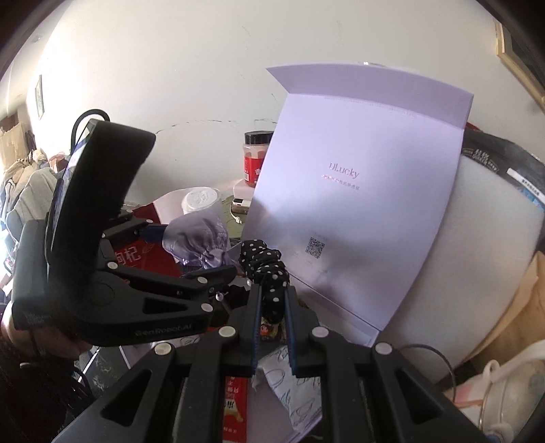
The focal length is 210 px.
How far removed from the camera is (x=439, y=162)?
0.466ft

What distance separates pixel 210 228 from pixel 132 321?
0.116 meters

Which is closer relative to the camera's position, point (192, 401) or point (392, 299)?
point (192, 401)

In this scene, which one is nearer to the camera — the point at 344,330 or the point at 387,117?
the point at 387,117

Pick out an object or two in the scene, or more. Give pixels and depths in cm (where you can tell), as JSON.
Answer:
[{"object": "white kettle", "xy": [503, 392]}, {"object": "black polka-dot scrunchie", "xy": [267, 269], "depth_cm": 12.1}]

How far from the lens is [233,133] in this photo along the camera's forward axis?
420mm

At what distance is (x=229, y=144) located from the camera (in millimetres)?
440

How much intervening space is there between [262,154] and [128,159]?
0.335 meters

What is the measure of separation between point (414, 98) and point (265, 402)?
13.69 inches

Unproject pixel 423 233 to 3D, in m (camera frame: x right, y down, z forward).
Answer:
(0.144, -0.002, 0.160)

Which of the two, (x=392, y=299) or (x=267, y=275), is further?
(x=392, y=299)

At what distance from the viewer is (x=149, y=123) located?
471 mm

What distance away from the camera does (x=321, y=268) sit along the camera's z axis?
23.1 cm

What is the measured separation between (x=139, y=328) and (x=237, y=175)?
44.4 centimetres

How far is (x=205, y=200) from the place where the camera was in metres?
0.261

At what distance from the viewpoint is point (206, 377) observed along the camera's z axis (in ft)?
0.177

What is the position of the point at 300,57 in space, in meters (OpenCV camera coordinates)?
(0.054, -0.325, 0.276)

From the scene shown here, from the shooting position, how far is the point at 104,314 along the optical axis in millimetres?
67
